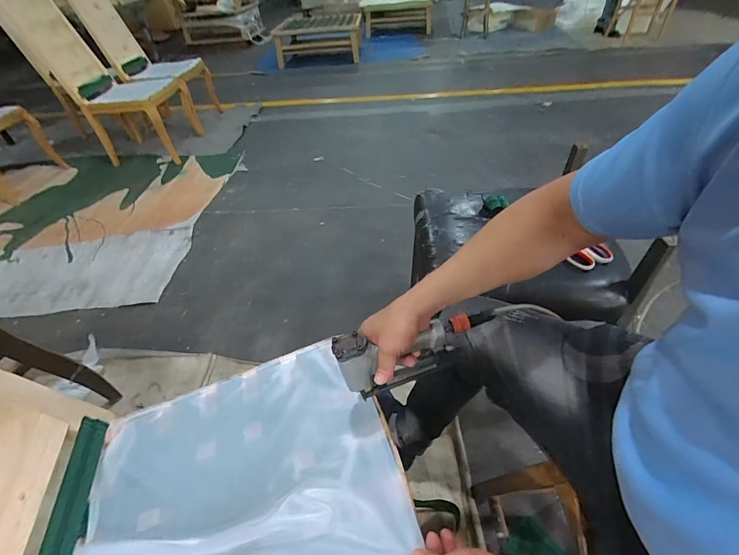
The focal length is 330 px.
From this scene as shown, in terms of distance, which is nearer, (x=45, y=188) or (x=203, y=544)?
(x=203, y=544)

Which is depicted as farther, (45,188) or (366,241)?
(45,188)

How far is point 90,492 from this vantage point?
1.648 ft

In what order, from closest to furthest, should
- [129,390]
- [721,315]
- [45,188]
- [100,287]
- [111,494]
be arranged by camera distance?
[721,315], [111,494], [129,390], [100,287], [45,188]

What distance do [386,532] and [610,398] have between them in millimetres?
338

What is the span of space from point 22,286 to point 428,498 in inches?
73.31

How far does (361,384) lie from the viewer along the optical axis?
503mm

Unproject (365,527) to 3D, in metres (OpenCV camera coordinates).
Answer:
(-0.006, 0.337, 0.442)

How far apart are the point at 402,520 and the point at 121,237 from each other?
1.900 meters

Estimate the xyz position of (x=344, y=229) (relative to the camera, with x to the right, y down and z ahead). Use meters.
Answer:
(-0.122, -0.232, 1.597)

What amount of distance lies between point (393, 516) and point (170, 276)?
142.0 centimetres

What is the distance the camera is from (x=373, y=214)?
167.6 cm

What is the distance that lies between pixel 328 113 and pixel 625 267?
97.16 inches

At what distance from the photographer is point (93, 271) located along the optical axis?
1512mm

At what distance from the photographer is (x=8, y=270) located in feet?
4.995

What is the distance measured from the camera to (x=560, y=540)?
2.488ft

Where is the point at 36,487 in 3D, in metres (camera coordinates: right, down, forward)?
(-0.428, 0.269, 0.420)

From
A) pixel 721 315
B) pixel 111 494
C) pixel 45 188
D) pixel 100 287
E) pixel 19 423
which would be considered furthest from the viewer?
pixel 45 188

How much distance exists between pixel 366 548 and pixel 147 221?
7.157 feet

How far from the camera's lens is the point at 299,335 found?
1.223 metres

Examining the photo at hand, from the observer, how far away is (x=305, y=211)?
1756 millimetres

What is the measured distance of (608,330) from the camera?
47.4 cm

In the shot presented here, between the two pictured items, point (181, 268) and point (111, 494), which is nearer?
point (111, 494)
